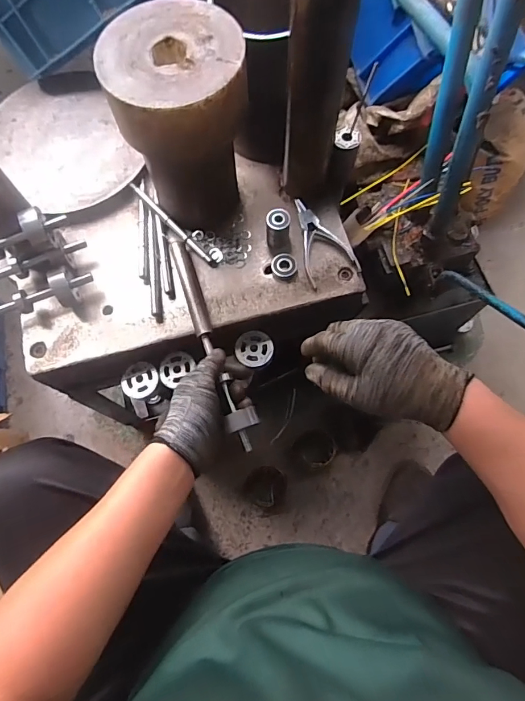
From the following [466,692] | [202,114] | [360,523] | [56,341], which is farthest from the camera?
[360,523]

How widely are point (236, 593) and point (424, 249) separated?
55.6 cm

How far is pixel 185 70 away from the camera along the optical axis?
404 millimetres

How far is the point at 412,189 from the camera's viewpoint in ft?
2.15

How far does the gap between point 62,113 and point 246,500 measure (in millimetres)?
783

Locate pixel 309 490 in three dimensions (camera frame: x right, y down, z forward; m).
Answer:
(0.101, 0.299, 0.904)

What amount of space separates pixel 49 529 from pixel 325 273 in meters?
0.47

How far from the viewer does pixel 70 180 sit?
60.7 cm

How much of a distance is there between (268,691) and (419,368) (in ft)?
0.91

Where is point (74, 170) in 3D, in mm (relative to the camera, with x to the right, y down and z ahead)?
(-276, -264, 613)

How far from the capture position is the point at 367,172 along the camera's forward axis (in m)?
0.73

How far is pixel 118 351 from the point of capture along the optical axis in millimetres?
542

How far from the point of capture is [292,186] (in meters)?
0.60

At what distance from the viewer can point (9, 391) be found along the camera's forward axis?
969mm

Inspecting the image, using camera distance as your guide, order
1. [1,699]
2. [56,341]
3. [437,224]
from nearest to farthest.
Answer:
[1,699] < [56,341] < [437,224]

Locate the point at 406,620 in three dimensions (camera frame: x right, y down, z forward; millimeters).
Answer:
(129, 241, 377)

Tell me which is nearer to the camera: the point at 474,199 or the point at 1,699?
the point at 1,699

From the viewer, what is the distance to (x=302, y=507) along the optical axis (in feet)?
2.93

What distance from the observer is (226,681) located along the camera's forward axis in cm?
30.0

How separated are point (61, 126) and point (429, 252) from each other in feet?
1.98

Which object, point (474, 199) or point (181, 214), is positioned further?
point (474, 199)

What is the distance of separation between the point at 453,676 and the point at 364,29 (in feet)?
2.88

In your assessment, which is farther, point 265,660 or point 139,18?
point 139,18
